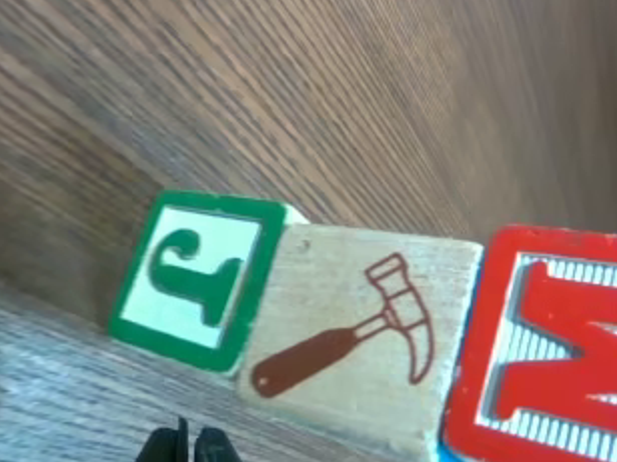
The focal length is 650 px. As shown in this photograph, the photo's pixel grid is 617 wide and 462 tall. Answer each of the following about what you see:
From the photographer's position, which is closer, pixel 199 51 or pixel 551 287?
pixel 551 287

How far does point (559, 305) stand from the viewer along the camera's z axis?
0.084 metres

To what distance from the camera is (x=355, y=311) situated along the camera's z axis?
3.69 inches

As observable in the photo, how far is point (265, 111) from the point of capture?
0.149 metres

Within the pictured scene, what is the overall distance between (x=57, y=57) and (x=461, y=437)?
79 mm

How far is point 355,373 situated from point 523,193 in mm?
298

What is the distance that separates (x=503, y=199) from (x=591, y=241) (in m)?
0.254

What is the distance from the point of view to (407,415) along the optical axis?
0.279ft

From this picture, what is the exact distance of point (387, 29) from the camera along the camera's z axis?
20.2cm

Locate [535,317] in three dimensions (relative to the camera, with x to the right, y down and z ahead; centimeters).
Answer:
(2.7, 1.0, 8.4)

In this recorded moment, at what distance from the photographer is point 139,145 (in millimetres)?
115

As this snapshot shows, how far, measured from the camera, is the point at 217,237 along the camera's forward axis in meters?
0.110

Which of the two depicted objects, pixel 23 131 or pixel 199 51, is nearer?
pixel 23 131

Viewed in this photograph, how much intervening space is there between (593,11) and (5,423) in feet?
1.611

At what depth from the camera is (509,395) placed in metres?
0.082

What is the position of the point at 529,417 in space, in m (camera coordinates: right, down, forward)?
(0.025, 0.021, 0.080)

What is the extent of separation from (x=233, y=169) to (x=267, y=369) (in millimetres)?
57

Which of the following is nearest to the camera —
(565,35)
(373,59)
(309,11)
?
(309,11)

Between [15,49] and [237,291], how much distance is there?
50 mm

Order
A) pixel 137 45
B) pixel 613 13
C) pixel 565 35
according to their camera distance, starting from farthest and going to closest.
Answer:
pixel 613 13, pixel 565 35, pixel 137 45

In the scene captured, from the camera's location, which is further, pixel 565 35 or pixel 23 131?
pixel 565 35

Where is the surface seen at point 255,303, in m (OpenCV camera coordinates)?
(-0.009, 0.011, 0.101)

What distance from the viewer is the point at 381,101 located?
8.00 inches
